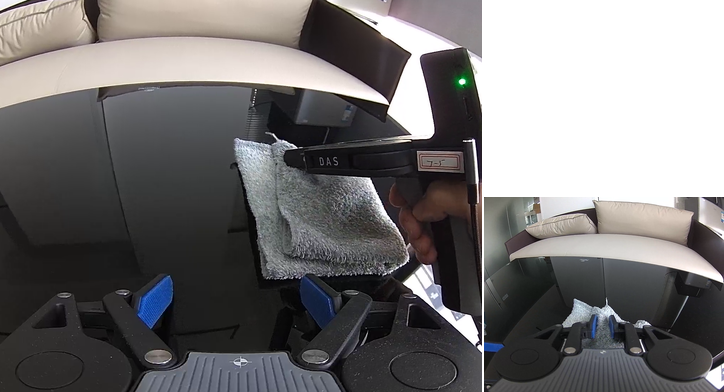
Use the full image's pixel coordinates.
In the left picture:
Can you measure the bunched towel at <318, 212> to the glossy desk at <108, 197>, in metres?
About 0.187 metres.

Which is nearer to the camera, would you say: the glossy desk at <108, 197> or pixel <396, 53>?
The closer one is the glossy desk at <108, 197>.

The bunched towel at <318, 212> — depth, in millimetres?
About 217 millimetres.

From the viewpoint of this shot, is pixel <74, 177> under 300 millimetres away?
yes

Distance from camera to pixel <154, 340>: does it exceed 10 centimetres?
no

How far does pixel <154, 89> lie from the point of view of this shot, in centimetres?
41.1 centimetres from the camera.

